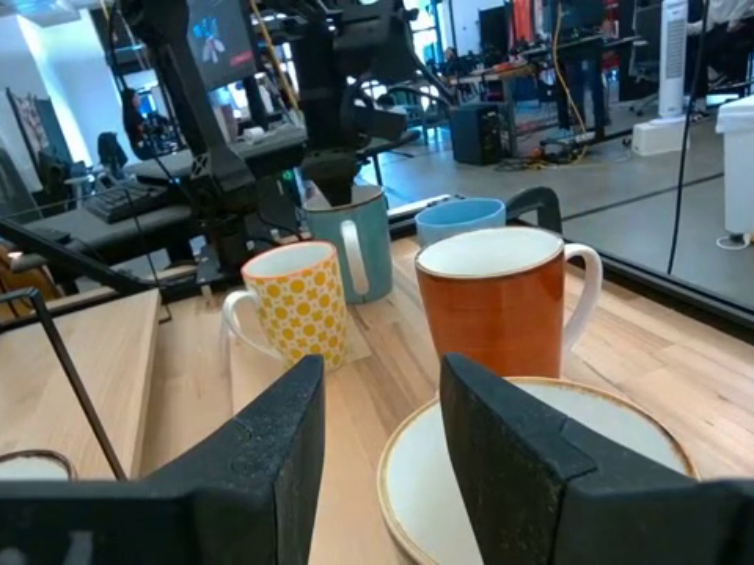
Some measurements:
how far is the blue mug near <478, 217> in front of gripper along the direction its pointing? 40.4 centimeters.
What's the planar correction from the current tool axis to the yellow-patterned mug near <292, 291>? 5.4 centimeters to the left, then 9.7 centimeters down.
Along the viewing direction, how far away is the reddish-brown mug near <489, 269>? 30.9 centimeters.
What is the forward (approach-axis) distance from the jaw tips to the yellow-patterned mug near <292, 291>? 29.6 centimeters.
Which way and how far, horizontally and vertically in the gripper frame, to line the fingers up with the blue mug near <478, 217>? 12.1 centimeters to the right, then 6.0 centimeters down.
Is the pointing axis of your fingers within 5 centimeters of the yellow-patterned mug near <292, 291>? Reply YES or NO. NO.
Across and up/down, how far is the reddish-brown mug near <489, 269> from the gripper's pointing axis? 7.6 centimeters to the right, then 4.4 centimeters down.
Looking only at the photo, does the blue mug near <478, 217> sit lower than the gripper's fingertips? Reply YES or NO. NO.
